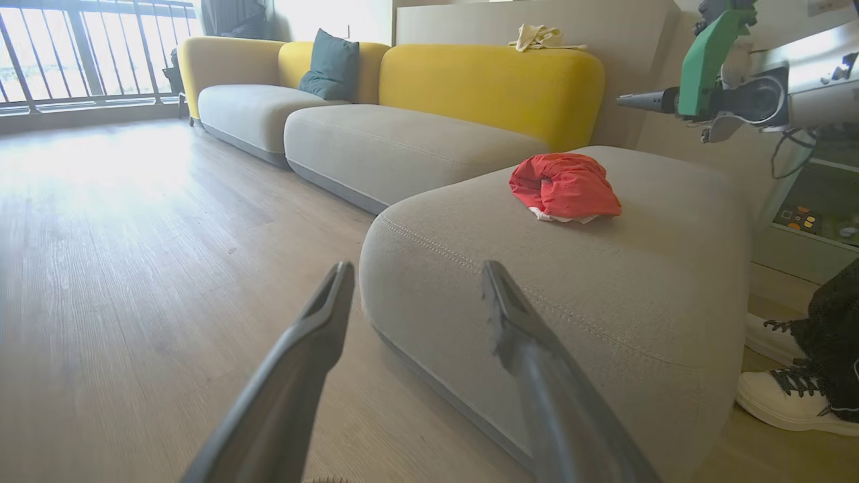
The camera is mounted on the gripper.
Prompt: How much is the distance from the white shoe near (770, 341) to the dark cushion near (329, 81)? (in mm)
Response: 2064 millimeters.

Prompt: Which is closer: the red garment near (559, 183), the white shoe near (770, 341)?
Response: The red garment.

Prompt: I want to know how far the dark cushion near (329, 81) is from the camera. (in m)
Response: 1.799 meters.

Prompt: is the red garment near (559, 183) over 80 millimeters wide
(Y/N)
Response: Y.

